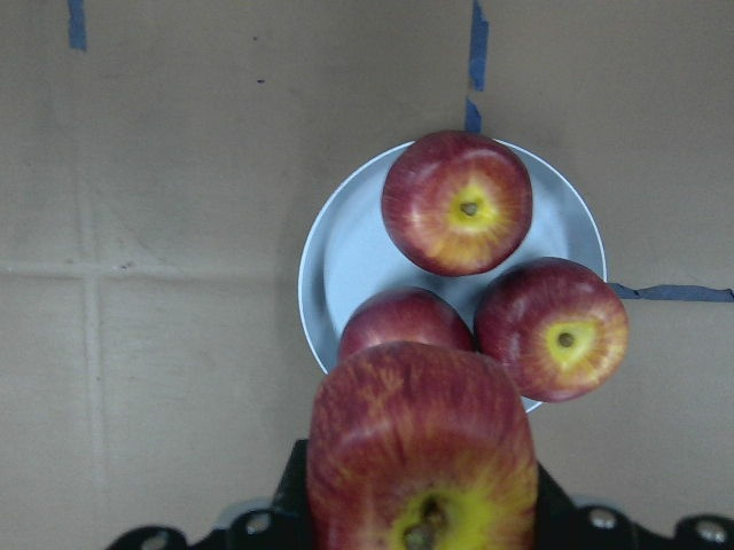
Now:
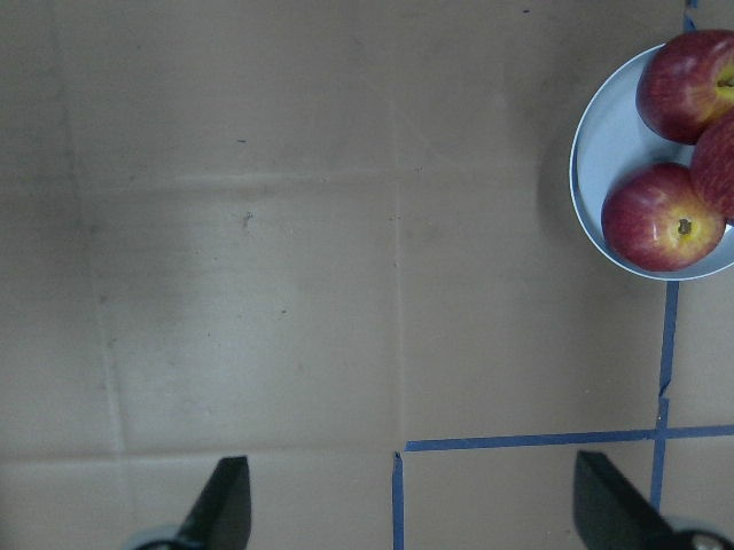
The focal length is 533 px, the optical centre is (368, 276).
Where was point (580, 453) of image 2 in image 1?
on the gripper
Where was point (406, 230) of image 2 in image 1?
[110, 338]
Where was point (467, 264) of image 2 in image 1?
[188, 385]
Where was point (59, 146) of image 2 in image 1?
out of view
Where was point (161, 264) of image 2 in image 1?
out of view
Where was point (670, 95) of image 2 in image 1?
[393, 219]
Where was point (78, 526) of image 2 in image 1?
out of view
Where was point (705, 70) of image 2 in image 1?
[432, 193]
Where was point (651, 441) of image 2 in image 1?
out of view
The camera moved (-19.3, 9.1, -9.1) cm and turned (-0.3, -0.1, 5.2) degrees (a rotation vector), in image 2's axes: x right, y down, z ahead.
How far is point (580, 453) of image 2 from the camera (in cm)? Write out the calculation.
In image 1: it moves with the camera, so can't triangulate
Estimated depth ≈ 14.1 cm
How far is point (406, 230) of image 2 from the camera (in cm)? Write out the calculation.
In image 1: (110, 338)
Lens distortion: small
With the camera's turn undone = (110, 338) rotated by (0.3, 0.1, -5.2) degrees = (118, 358)
Parallax in x = 118 - 406 = -288 px
Pixels from centre = 118 - 368 = -250 px
Depth = (focal length × move right - pixels from centre × move ahead) / parallax = (533 × (-19.3) - (-250) × (-9.1)) / (-288) = (-10286.9 - 2275) / (-288) = -12561.9 / (-288) = 43.6 cm
